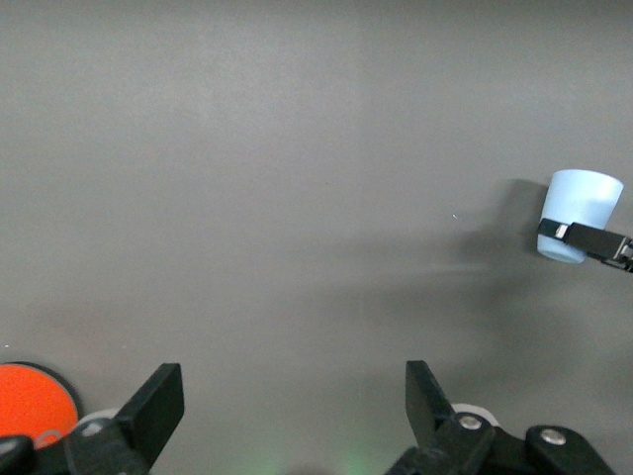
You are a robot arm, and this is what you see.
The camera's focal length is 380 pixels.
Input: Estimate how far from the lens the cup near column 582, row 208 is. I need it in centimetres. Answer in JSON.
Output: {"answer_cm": 45.2}
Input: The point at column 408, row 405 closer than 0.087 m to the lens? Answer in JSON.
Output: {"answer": false}
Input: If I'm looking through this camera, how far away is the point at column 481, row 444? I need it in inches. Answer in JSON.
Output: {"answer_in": 3.8}
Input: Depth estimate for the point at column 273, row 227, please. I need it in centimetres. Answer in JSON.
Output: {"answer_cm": 56.3}
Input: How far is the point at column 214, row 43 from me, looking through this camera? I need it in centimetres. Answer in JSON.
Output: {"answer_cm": 50.4}
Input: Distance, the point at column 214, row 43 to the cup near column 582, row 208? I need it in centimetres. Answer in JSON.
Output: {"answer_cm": 50.7}
